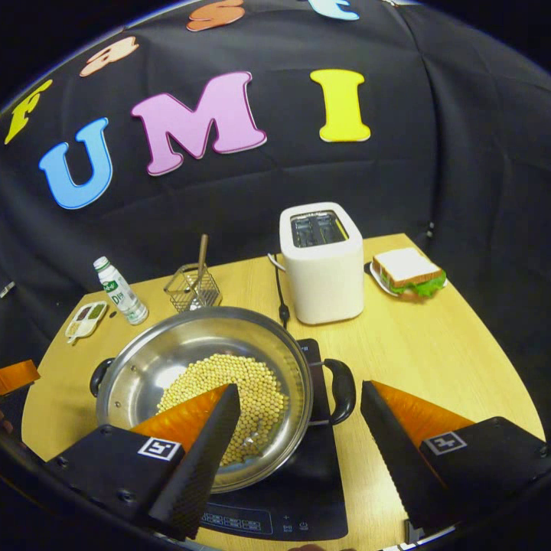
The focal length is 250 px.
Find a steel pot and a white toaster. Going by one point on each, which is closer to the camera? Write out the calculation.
Steel pot: at (142, 375), depth ≈ 29.3 cm
White toaster: at (322, 264), depth ≈ 35.5 cm
Comparison: 29.3 < 35.5
Answer: steel pot
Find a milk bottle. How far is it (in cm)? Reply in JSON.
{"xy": [121, 291], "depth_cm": 48.1}
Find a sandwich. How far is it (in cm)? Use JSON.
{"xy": [408, 272], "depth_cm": 43.4}
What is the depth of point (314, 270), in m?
0.362
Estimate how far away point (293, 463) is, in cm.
20.8
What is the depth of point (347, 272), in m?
0.366
